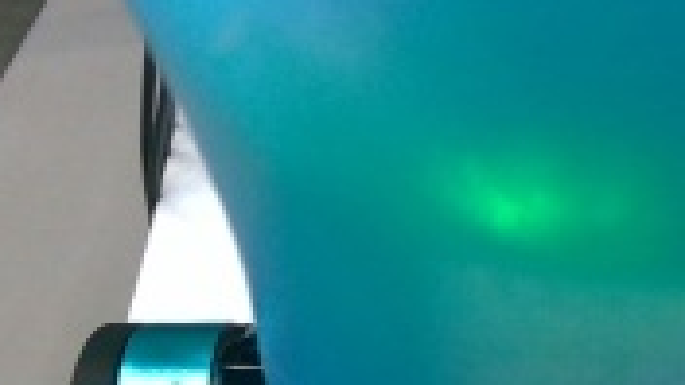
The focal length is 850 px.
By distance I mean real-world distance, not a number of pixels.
Between the spot at [9, 145] and the spot at [161, 309], the distance is 1164 mm.
Looking at the spot at [9, 145] and the spot at [40, 363], the one further back is the spot at [9, 145].
Along the camera's viewing axis, the spot at [216, 281] is 315 mm out.
The spot at [13, 379] appears at a camera distance of 1076 mm.
The image puts the spot at [17, 40] at a depth of 1570 mm.
The spot at [161, 309] appears at a camera distance of 309 mm.
In camera coordinates, the spot at [1, 281] has a depth of 1186 mm.
